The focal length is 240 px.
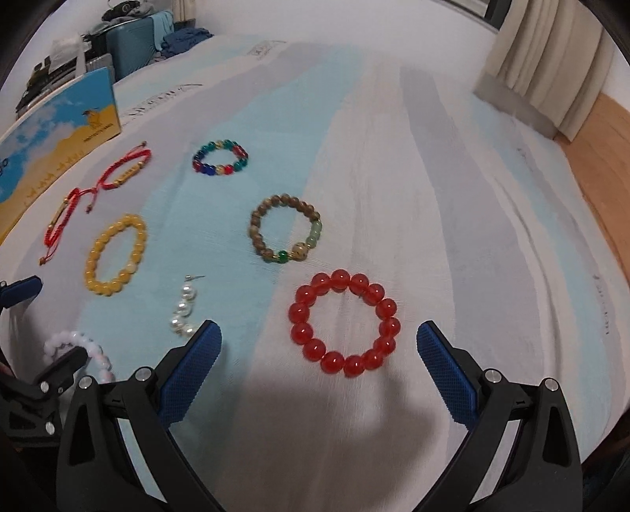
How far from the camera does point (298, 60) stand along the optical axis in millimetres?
605

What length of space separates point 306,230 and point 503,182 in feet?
1.385

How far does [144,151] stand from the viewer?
0.212 metres

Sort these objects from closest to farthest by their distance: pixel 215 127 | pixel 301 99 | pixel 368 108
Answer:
pixel 215 127 → pixel 301 99 → pixel 368 108

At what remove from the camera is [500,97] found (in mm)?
742

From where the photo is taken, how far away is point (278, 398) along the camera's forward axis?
12.2 centimetres

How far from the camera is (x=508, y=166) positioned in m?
0.440

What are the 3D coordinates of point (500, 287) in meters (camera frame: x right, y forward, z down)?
(0.183, 0.197, 0.032)

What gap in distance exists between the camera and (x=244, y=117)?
301 mm

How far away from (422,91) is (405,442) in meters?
0.880

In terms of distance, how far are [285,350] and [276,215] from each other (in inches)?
4.17

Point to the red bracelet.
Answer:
[342, 323]

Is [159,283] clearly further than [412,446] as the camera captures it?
Yes

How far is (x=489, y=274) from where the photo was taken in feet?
0.668

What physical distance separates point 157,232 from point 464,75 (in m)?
1.275

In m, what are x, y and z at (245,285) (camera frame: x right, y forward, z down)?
(-0.052, 0.159, 0.020)

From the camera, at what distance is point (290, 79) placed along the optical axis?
18.11 inches

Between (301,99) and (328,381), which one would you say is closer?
(328,381)

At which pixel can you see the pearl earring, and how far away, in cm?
[183,307], 13.8 cm
